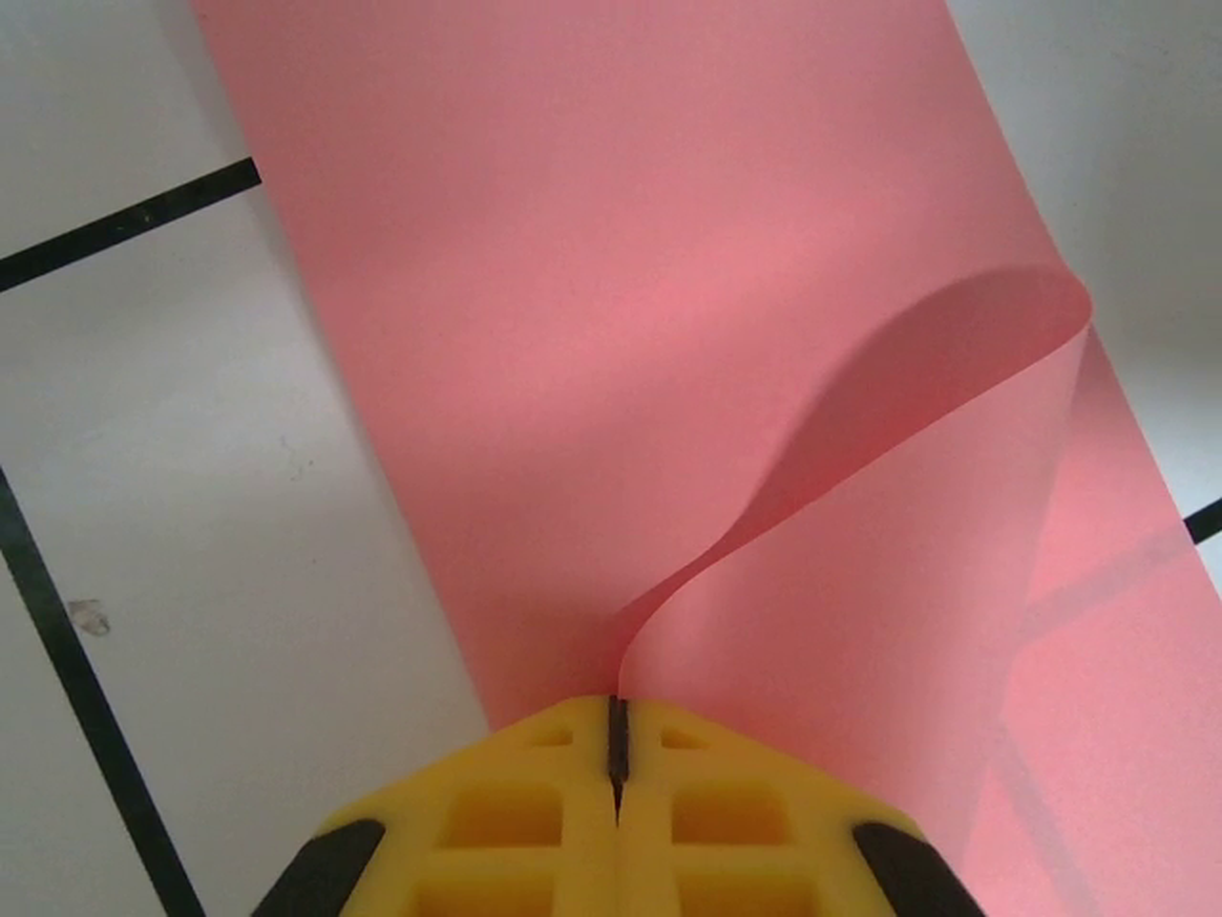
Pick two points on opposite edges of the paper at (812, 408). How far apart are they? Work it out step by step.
True size ≈ 9.9 cm
Endpoints: (431, 574), (1083, 292)
Size in the image = sqrt((1083 - 431)^2 + (574 - 292)^2) = 710 px
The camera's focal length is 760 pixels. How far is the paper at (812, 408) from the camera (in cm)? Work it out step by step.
Depth = focal length * true size / size in the image = 760 * 9.9 / 710 = 10.6 cm
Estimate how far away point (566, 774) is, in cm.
7.2
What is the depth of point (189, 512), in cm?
9.4
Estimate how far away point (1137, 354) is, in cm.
10.8
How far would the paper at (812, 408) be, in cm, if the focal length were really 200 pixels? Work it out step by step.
Depth = focal length * true size / size in the image = 200 * 9.9 / 710 = 2.8 cm
